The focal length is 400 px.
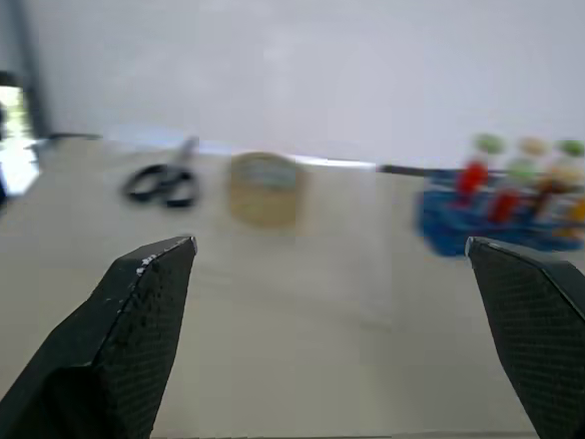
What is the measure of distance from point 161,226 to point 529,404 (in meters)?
0.40

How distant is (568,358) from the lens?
64 millimetres

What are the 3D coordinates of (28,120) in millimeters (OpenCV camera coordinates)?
(-502, -188, 750)

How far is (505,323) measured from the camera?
0.279 feet

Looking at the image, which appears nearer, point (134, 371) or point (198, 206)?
point (134, 371)

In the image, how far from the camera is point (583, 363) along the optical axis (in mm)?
60

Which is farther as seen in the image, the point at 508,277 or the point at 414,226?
the point at 414,226

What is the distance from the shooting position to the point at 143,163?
514 mm

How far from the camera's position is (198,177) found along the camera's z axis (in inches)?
20.22

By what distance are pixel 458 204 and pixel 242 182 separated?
26.8 centimetres

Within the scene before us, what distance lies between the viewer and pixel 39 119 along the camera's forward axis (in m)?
0.76

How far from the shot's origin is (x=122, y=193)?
45.7 centimetres

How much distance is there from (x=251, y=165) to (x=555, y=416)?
438 mm

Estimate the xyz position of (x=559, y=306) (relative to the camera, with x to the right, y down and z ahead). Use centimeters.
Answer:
(4.5, 1.5, 6.6)

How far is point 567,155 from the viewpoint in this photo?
0.50 meters

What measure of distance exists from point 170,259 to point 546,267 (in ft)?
0.24

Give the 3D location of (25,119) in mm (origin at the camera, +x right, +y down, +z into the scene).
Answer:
(-507, -190, 749)

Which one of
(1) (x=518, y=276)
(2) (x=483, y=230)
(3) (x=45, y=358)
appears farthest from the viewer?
(2) (x=483, y=230)

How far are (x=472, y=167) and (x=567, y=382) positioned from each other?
47.1cm

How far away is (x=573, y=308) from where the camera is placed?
2.48 inches

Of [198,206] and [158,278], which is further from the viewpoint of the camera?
[198,206]

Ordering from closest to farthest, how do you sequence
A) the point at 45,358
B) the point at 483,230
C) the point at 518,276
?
the point at 45,358, the point at 518,276, the point at 483,230

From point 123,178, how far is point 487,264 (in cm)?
46.6
